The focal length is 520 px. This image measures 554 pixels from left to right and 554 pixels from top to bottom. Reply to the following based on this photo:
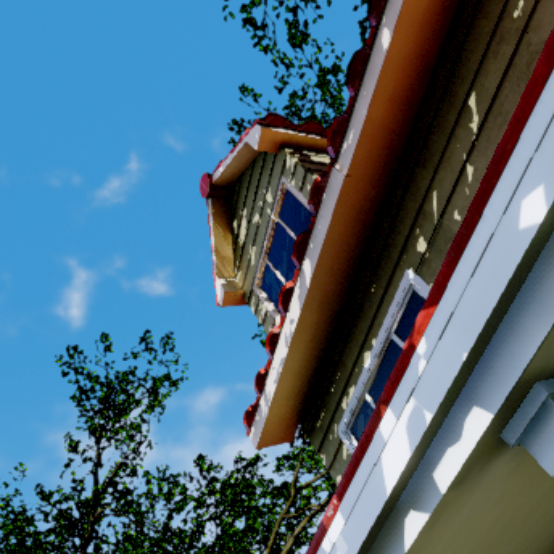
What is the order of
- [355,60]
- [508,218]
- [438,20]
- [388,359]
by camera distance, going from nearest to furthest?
[508,218] → [438,20] → [355,60] → [388,359]

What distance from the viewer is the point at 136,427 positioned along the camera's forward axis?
17.7m

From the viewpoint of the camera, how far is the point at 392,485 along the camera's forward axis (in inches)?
59.0

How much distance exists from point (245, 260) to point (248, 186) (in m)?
0.97

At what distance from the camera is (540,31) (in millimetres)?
3286

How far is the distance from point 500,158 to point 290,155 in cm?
505

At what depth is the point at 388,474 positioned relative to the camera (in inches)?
59.5

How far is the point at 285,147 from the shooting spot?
628 cm

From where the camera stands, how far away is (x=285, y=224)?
626cm

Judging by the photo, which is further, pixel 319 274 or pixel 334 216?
pixel 319 274

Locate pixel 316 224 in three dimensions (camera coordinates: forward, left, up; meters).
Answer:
(4.70, -0.37, 0.45)

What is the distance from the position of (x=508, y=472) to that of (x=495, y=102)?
9.42 feet

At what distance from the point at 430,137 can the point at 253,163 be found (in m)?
3.17

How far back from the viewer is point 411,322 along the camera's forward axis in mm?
4361

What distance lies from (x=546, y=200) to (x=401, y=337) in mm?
3512

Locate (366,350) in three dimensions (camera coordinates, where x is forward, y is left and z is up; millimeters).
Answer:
(4832, -869, -711)

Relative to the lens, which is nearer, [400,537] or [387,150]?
[400,537]

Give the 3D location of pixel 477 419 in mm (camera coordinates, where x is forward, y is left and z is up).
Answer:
(1292, -536, -381)

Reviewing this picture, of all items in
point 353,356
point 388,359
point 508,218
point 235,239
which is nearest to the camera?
point 508,218

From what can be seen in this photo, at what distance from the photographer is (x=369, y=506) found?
62.8 inches

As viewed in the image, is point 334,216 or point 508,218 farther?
point 334,216

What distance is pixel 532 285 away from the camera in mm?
1161

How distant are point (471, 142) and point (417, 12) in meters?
1.00
